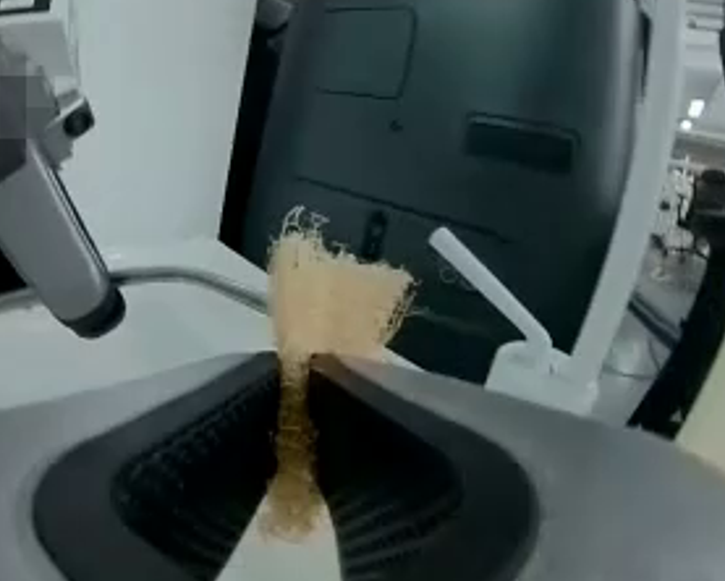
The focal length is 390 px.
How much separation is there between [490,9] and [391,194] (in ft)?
0.845

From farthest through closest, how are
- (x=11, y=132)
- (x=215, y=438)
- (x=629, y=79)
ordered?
1. (x=629, y=79)
2. (x=11, y=132)
3. (x=215, y=438)

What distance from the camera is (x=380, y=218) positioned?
50.3 centimetres

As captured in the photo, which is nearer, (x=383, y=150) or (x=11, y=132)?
(x=11, y=132)

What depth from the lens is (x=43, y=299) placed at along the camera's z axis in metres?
0.118

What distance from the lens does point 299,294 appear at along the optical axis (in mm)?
122

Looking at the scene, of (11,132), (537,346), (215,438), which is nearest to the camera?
(215,438)

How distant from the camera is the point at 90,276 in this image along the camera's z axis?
0.126 metres

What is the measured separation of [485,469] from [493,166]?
416mm

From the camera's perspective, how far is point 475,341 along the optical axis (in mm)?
494

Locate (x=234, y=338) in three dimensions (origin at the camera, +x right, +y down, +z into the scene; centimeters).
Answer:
(-11.8, 4.9, 36.8)

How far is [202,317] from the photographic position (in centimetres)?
38.5

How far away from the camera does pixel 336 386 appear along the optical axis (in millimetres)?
107

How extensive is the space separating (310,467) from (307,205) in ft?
1.548

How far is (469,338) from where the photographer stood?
496 mm

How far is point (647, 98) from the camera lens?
146 mm

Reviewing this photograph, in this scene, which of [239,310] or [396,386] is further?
[239,310]

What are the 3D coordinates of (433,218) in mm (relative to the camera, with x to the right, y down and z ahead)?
(86, -83, 473)

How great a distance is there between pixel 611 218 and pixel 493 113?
183mm

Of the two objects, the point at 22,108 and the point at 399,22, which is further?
the point at 399,22

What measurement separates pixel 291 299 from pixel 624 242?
0.149m

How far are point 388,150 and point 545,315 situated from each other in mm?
272

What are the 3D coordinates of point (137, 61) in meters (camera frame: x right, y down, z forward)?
(-0.276, -0.267, 0.374)
